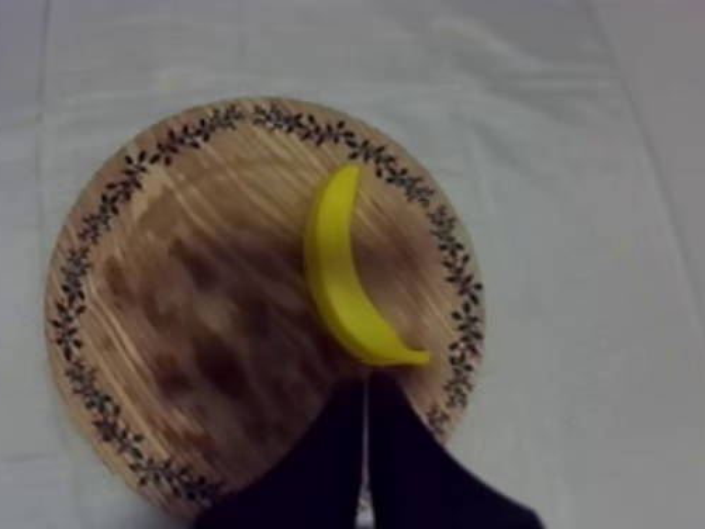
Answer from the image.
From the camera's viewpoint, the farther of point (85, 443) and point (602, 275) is point (602, 275).
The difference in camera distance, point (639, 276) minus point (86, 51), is 6 cm.
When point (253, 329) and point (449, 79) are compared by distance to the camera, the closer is point (253, 329).
